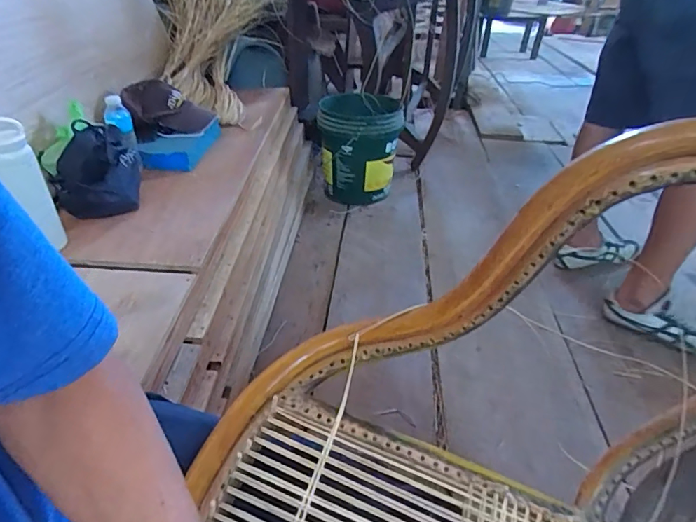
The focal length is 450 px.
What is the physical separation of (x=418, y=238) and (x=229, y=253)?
2.344 feet

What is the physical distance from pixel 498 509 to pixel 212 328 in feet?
1.792

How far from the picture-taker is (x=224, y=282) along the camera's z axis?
2.893 feet

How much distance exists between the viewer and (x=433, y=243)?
145.8 cm

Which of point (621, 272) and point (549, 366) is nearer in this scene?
point (549, 366)

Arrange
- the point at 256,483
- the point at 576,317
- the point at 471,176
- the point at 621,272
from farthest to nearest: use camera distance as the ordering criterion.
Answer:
the point at 471,176 > the point at 621,272 > the point at 576,317 > the point at 256,483

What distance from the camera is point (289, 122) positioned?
1.672 metres

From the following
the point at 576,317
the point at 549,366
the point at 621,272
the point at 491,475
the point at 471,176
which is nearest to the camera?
the point at 491,475

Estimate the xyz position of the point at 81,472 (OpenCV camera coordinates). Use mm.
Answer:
(-158, 125, 265)

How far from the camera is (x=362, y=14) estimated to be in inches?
59.24

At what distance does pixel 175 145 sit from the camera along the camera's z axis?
1.165 metres

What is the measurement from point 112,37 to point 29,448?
1.374 m

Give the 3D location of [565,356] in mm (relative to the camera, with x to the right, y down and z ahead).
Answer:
(502, 221, 1077)

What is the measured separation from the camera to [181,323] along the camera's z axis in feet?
2.420

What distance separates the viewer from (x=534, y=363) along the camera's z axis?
1062mm

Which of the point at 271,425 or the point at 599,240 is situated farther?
the point at 599,240

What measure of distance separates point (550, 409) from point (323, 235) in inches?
33.51

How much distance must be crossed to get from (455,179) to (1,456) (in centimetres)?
176.6

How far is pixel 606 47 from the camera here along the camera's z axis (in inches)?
49.51

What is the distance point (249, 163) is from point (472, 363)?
0.736 m

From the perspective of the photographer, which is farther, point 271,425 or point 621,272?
point 621,272

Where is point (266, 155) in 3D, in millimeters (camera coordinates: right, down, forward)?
(-238, -305, 1298)

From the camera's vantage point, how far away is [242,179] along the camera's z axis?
43.07 inches
